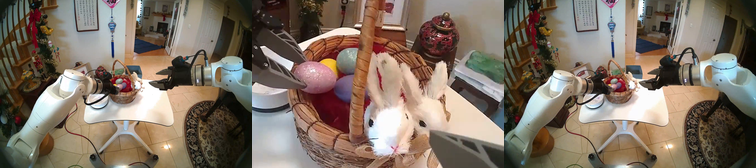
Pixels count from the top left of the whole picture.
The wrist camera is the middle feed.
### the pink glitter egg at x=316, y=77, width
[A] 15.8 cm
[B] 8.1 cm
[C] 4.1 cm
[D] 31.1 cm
C

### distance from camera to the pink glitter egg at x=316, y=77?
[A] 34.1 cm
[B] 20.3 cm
A

